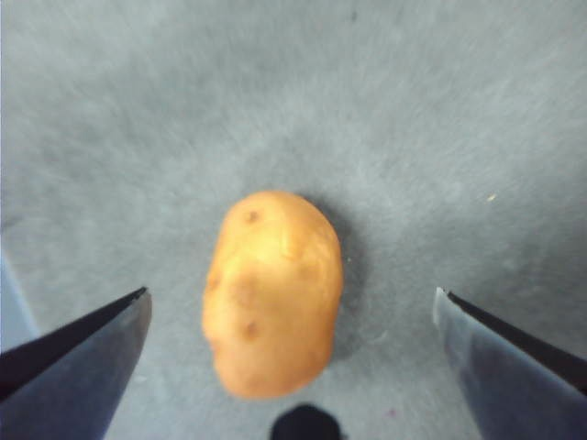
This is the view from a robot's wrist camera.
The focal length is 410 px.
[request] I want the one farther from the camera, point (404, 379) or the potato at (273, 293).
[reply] Point (404, 379)
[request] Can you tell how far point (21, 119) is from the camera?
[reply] 10.6 inches
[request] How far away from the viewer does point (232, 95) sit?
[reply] 10.0 inches
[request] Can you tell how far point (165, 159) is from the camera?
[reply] 9.9 inches
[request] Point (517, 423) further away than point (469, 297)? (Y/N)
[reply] N
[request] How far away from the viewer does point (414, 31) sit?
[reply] 9.9 inches
